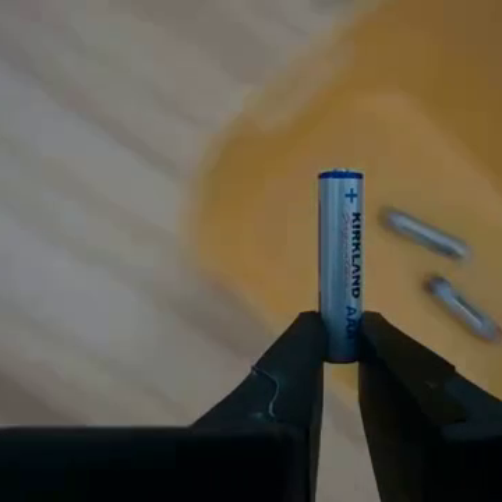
Question: Give an estimate of the overall length of the slim silver-blue cylindrical battery. (in millimeters) Just the number.
Answer: 41

Question: From the camera's point of view, which is nearer: the slim silver-blue cylindrical battery or the yellow plastic tray?
Answer: slim silver-blue cylindrical battery

